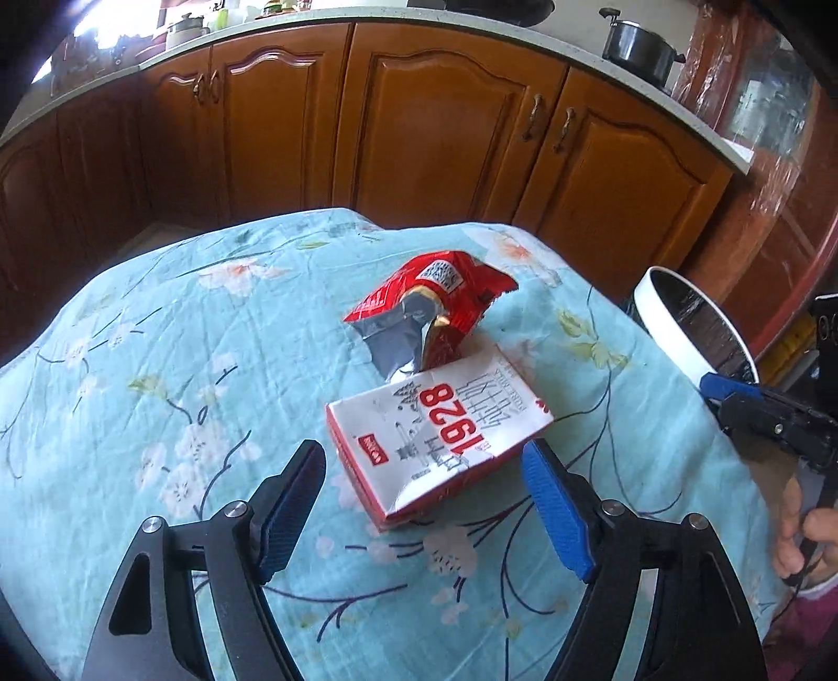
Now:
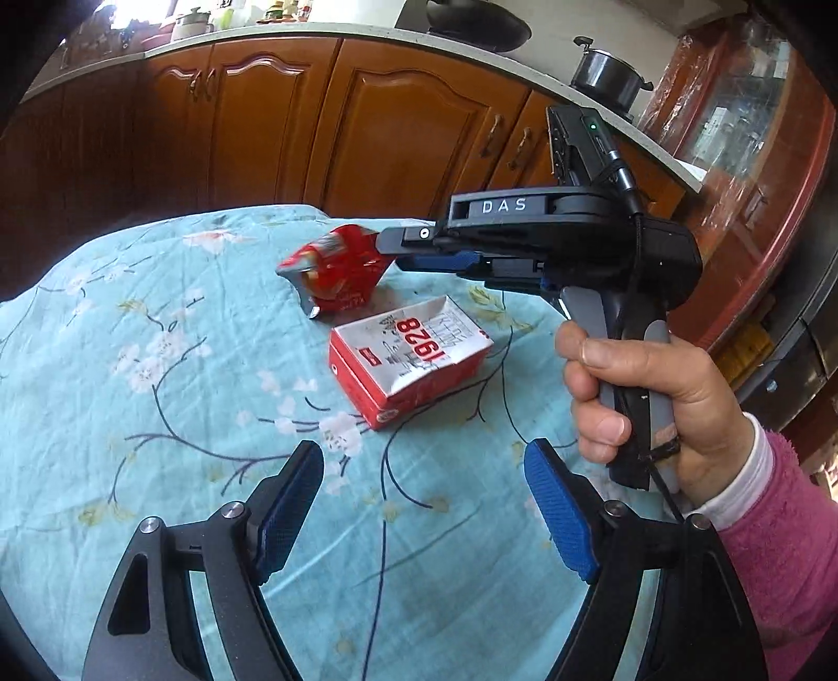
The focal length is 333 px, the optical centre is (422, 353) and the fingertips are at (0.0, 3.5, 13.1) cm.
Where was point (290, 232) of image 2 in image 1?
[336, 258]
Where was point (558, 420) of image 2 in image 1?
[664, 477]
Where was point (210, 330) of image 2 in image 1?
[254, 419]
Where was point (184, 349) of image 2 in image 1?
[224, 451]
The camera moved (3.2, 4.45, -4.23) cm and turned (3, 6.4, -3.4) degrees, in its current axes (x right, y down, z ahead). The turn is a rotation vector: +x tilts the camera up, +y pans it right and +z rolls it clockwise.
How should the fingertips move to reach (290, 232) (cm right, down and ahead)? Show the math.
Match in image 1: (336, 258)
Lens distortion: too large to triangulate
Depth ≈ 25.6 cm
Right of the camera ≈ -11.3 cm
Down from the camera ≈ -10.3 cm
From the fingertips = (right, down, depth) − fingertips = (-11.3, -10.3, 25.6) − (0.0, 3.5, 13.1) = (-11.3, -13.8, 12.5) cm
Between the fingers? no
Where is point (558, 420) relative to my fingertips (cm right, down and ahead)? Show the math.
Match in image 1: (664, 477)
Lens distortion: too large to triangulate
Depth ≈ 19.5 cm
Right of the camera ≈ 8.6 cm
Down from the camera ≈ 4.2 cm
From the fingertips = (right, down, depth) − fingertips = (8.6, 4.2, 19.5) − (0.0, 3.5, 13.1) = (8.6, 0.7, 6.4) cm
Between the fingers? no
